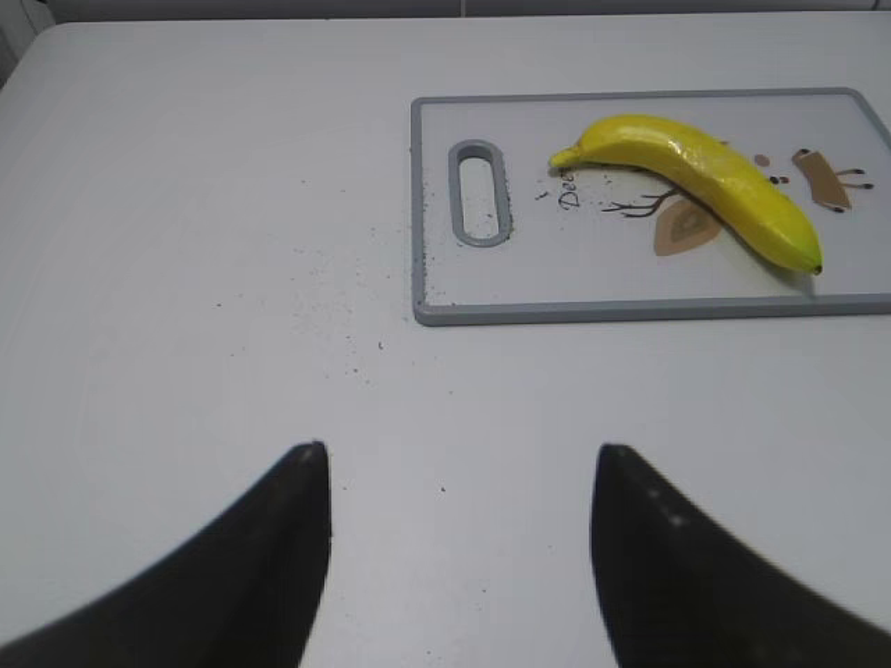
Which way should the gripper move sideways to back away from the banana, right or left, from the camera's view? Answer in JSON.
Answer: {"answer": "left"}
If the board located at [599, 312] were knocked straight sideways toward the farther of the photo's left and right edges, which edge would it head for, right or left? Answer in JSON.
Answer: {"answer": "left"}
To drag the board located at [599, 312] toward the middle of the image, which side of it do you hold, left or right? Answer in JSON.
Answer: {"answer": "left"}
